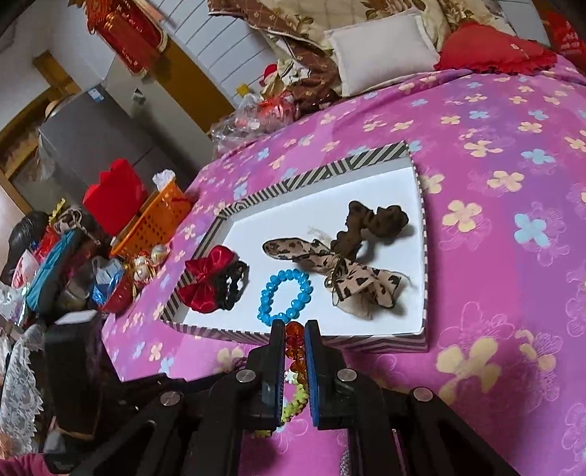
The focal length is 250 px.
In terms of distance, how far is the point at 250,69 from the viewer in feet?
3.556

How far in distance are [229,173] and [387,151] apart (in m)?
0.606

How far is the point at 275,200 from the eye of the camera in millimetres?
381

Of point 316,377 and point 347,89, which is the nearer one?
point 316,377

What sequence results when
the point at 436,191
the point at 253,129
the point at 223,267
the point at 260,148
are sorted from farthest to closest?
the point at 253,129
the point at 260,148
the point at 223,267
the point at 436,191

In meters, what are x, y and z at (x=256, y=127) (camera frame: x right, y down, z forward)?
(-0.163, -0.506, 1.033)

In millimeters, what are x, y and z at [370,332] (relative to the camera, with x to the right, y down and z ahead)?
(58, 69, 166)

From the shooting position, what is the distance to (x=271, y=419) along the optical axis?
0.058 metres

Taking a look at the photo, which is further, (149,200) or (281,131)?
(281,131)

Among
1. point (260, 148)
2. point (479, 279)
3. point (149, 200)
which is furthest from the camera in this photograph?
point (260, 148)

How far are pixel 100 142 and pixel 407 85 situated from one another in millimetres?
1576

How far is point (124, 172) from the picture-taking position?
0.611m

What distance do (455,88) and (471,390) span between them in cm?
55.5

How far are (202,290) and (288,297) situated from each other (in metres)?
0.146

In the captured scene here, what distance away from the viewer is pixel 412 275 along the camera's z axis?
178mm

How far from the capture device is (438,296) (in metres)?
0.154

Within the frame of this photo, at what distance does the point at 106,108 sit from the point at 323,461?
185.6 cm

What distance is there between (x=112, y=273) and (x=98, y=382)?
1358mm

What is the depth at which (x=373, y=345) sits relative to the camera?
138mm

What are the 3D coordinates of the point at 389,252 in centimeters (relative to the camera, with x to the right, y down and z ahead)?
(8.6, 1.2, 20.7)

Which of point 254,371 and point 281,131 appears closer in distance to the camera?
point 254,371

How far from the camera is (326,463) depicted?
11.0 cm

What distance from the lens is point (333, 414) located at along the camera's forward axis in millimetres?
59
